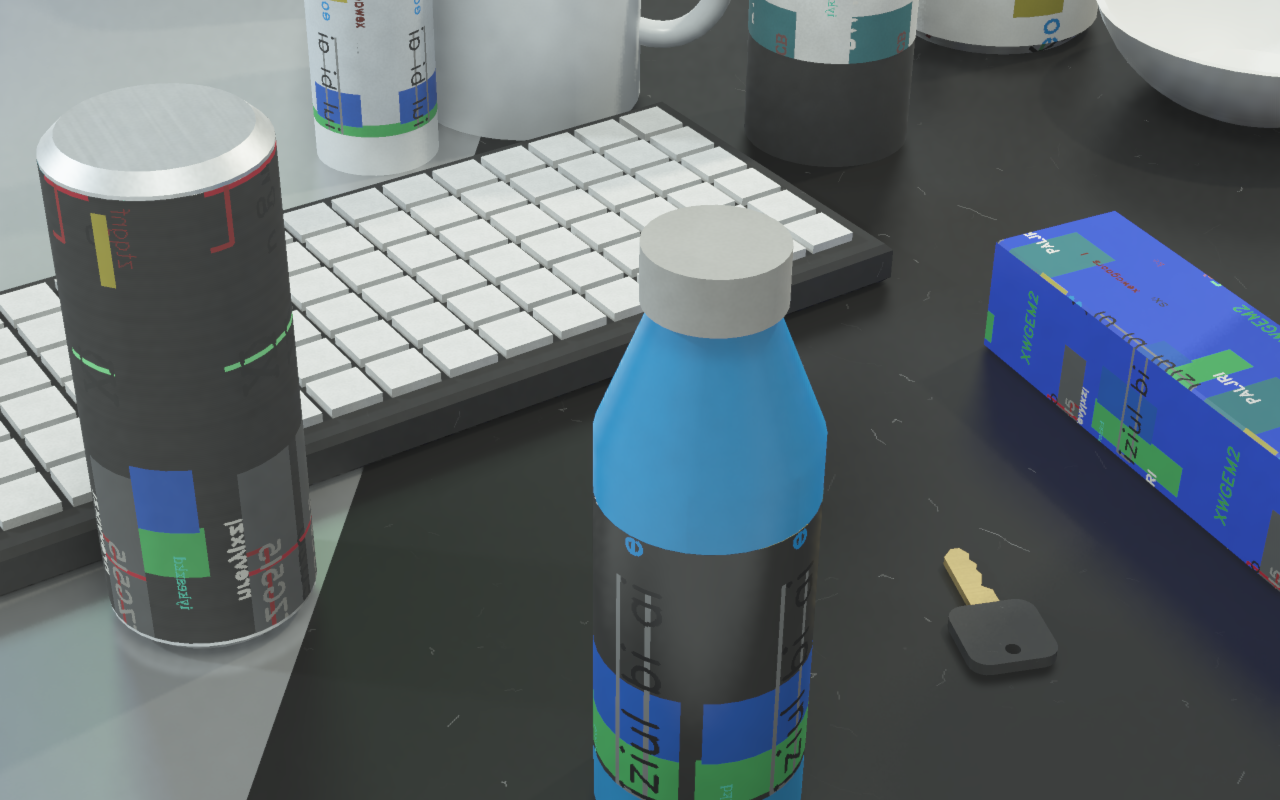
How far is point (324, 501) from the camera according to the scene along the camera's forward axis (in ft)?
1.901

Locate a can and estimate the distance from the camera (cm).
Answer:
(183,358), 47.5 cm

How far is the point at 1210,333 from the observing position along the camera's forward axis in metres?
0.585

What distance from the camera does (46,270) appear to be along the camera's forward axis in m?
0.684

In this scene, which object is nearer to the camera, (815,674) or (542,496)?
(815,674)

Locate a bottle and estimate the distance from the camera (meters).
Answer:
(706, 523), 0.416 meters

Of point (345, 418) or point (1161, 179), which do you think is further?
point (1161, 179)

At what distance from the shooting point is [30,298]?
0.635 m

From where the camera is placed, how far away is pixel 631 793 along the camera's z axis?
46.4 centimetres

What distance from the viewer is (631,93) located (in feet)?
2.573

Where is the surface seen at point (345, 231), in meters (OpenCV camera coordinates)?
(-0.094, -0.054, 0.672)

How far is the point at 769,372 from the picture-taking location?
1.349ft

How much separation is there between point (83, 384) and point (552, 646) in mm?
132

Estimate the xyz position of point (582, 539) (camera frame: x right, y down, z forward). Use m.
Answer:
(-0.016, 0.038, 0.566)

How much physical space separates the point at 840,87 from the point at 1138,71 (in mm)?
125

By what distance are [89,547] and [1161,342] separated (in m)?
0.296

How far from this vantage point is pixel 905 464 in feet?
1.958

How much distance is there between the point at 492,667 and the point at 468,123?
29.8cm

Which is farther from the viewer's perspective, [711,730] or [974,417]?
[974,417]
